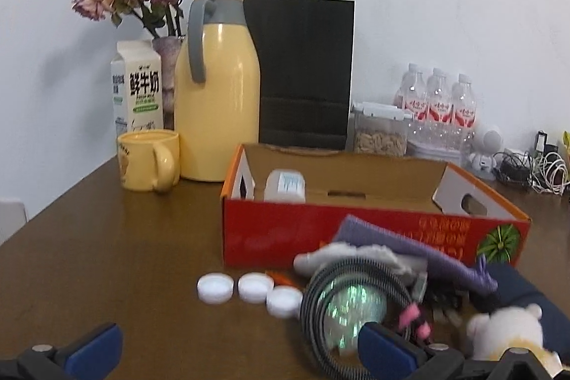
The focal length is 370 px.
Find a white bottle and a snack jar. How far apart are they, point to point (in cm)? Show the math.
White bottle: at (286, 186), depth ≈ 37.0 cm
Snack jar: at (380, 131), depth ≈ 64.4 cm
Difference in the image plane ≈ 26.0 cm
Depth difference = 64.4 − 37.0 = 27.4 cm
Distance = √(difference in the image plane² + depth difference²) = √(26.0² + 27.4²) = 37.8 cm
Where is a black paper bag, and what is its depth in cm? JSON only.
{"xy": [301, 71], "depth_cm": 63.3}
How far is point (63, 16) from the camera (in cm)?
69.8
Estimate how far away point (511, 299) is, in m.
0.258
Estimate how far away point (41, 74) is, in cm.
76.1
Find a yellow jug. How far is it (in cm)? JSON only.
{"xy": [216, 86], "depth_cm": 51.9}
